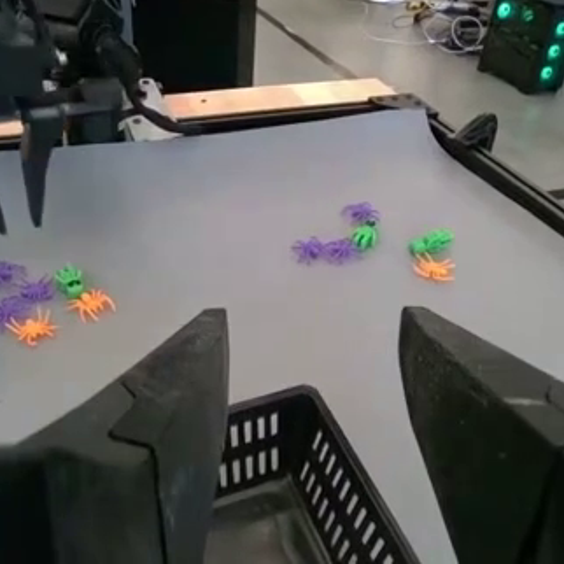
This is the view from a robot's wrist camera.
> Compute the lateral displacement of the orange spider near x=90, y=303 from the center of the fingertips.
12.4 centimetres to the left
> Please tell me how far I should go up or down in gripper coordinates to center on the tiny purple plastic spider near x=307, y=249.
9.4 centimetres down
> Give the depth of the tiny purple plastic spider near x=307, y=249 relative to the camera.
42.3 centimetres
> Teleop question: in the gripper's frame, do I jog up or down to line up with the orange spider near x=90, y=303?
Down
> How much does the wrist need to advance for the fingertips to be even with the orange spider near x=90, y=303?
24.0 centimetres
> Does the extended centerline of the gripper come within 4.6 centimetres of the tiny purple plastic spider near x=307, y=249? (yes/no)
No
